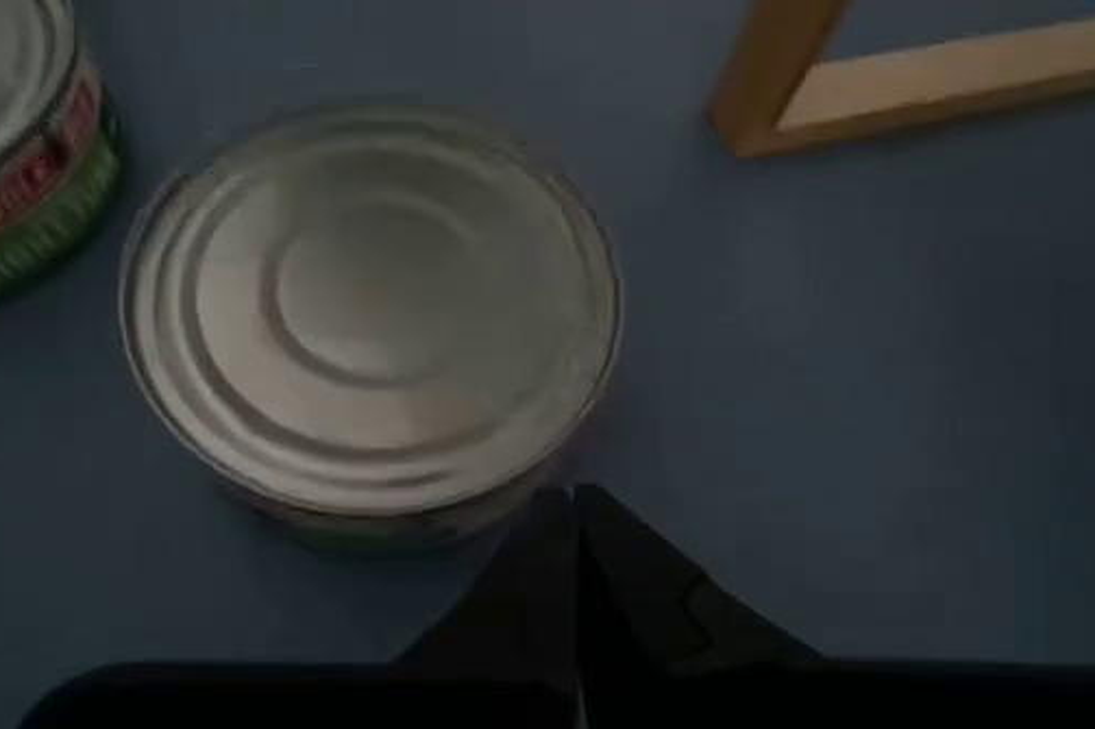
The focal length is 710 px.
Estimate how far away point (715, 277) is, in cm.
17.5
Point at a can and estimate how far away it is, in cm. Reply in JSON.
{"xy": [373, 292], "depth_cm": 11.6}
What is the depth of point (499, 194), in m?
0.122
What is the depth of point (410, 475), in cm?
10.7
